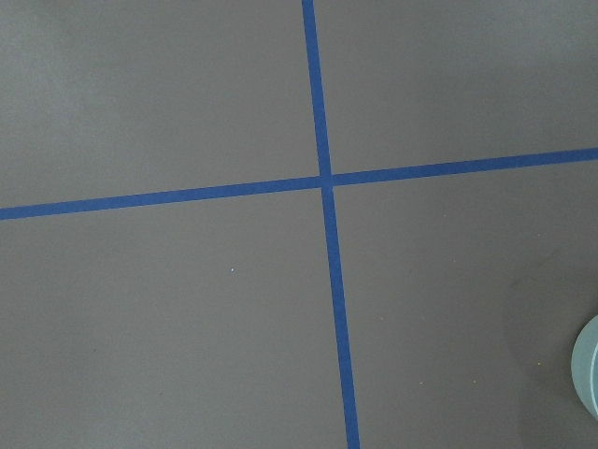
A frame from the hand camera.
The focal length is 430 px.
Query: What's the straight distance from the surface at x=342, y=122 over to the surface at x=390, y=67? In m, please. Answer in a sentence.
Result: A straight line from the surface at x=342, y=122 to the surface at x=390, y=67 would be 0.063 meters long.
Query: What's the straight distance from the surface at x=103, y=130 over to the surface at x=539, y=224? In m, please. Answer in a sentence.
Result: A straight line from the surface at x=103, y=130 to the surface at x=539, y=224 would be 0.380 meters long.
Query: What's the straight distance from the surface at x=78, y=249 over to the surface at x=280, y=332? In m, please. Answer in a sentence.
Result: A straight line from the surface at x=78, y=249 to the surface at x=280, y=332 would be 0.187 meters long.
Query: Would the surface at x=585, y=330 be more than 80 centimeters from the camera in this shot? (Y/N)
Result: N
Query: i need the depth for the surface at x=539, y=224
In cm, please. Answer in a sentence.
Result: Along the camera's viewing axis, the surface at x=539, y=224 is 36.0 centimeters out.
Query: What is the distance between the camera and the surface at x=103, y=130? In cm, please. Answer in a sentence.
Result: Along the camera's viewing axis, the surface at x=103, y=130 is 37.8 centimeters out.
